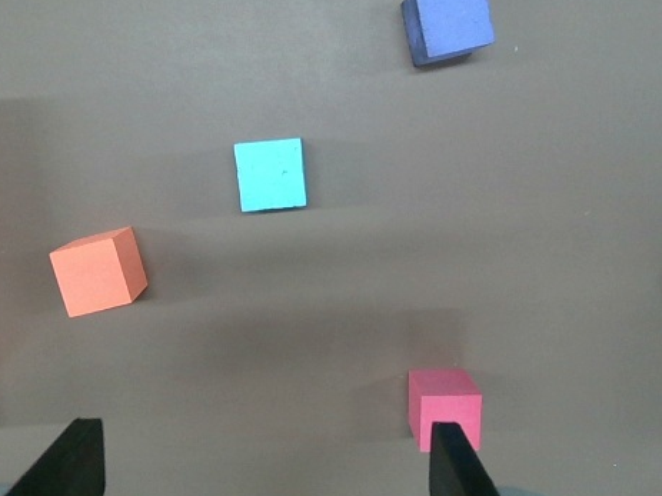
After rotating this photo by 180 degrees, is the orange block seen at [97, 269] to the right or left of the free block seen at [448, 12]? right
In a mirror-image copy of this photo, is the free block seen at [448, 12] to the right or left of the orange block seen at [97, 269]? left
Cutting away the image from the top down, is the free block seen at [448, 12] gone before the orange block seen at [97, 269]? yes
